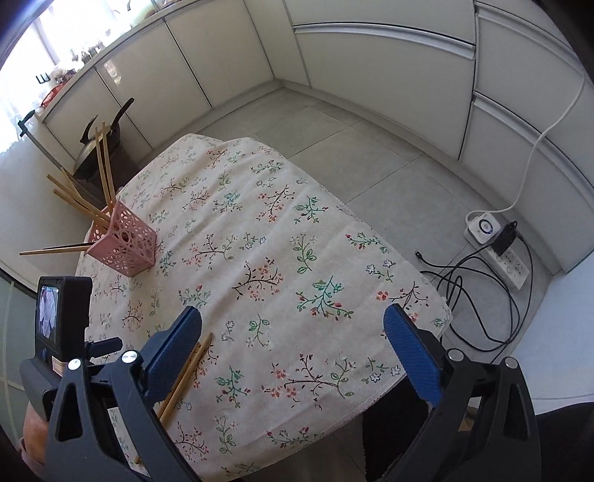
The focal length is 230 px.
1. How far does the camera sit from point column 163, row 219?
35.5 cm
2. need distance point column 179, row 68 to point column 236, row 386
128.8 cm
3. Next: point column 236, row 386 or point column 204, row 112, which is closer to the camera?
Point column 236, row 386
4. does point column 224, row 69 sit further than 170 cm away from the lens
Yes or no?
No
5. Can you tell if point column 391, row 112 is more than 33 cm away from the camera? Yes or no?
Yes
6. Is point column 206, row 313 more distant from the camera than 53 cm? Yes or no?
No
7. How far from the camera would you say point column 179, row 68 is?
77.8 cm
